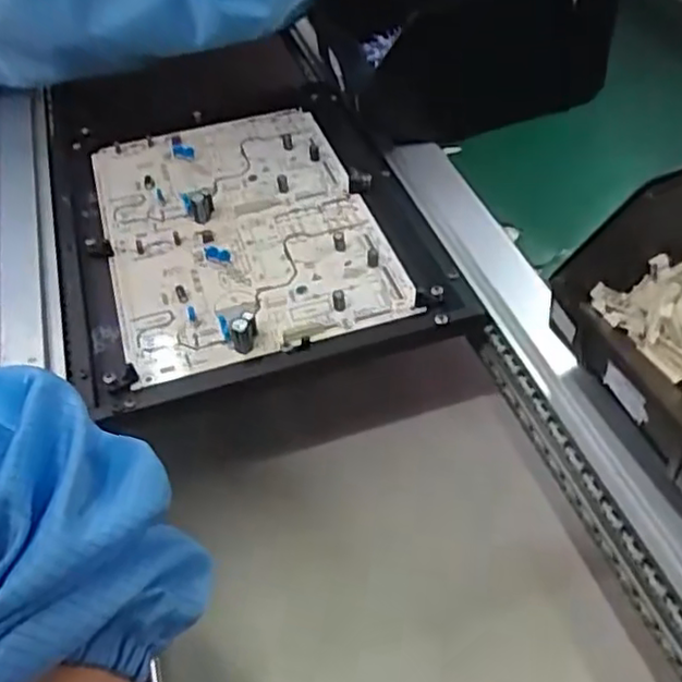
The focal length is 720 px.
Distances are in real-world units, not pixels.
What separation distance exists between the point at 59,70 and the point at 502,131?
396 millimetres

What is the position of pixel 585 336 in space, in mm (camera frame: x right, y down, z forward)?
(132, -3, 386)

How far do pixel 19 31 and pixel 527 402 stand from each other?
514mm

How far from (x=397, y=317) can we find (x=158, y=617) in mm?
257

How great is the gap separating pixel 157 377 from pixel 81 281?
117 mm

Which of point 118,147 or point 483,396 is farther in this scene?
point 118,147

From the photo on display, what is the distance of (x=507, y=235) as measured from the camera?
53.2cm

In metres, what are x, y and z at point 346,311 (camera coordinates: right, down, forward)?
(0.004, -0.020, 0.487)

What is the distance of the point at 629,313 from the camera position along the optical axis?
0.41 meters

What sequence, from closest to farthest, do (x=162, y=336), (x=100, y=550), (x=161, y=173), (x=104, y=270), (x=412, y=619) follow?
(x=100, y=550), (x=412, y=619), (x=162, y=336), (x=104, y=270), (x=161, y=173)

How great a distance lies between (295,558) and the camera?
18.36 inches

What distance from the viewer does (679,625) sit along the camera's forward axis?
346 millimetres

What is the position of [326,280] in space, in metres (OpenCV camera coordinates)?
(-0.011, -0.043, 0.513)

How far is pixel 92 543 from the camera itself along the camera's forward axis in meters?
0.27

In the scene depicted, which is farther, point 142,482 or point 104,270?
point 104,270

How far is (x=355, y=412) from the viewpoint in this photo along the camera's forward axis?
1.758ft

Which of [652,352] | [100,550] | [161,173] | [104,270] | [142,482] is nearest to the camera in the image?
[100,550]

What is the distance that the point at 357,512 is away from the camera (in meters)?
0.48

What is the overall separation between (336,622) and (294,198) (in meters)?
0.32

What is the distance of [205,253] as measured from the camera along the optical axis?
21.08 inches

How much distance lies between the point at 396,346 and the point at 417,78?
0.37 meters

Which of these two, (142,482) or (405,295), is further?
(405,295)

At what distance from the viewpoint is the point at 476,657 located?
42.0cm
